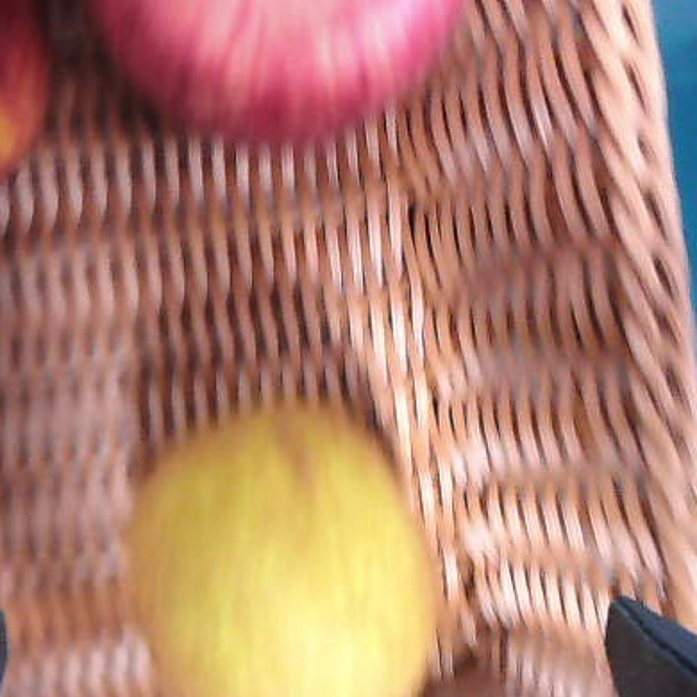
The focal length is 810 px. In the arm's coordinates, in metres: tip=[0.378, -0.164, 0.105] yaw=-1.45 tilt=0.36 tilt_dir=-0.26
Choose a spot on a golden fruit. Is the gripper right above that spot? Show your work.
Golden fruit: at (283, 592)
Going straight down, the gripper lands at: (297, 590)
Gap right in the picture ≈ -0.003 m
Gap up in the picture ≈ 0.000 m
Picture right, in the arm's axes = (cos(yaw), sin(yaw)) = (cos(-1.45), sin(-1.45)) = (0.121, -0.993)
Picture up, in the arm's axes = (-sin(yaw), cos(yaw)) = (0.993, 0.121)
Move = gap right · picture right + gap up · picture up = -0.003 · (0.121, -0.993) + 0.000 · (0.993, 0.121) = (0.000, 0.003) m
Target = tip + move = (0.378, -0.164) + (0.000, 0.003) = (0.378, -0.161) m
Length of the move = √(0.000² + 0.003²) = 0.003 m
Lined up (within 0.02 m)? 0.003 < 0.02, so yes
